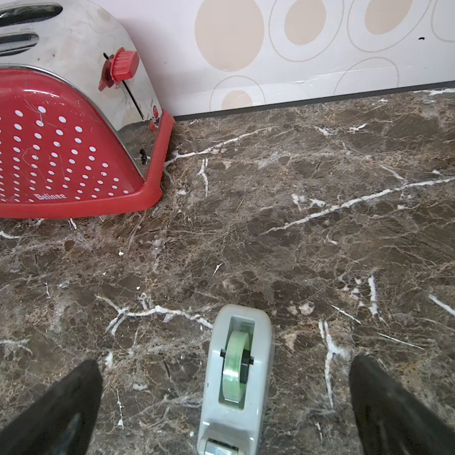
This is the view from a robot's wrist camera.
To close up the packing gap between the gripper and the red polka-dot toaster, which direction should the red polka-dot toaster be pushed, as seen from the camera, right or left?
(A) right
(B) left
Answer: (A) right
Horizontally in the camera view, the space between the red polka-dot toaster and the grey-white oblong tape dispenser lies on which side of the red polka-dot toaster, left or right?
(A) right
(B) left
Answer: (A) right
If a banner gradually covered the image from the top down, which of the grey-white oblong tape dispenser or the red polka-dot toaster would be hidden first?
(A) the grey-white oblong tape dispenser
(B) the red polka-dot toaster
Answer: (B) the red polka-dot toaster
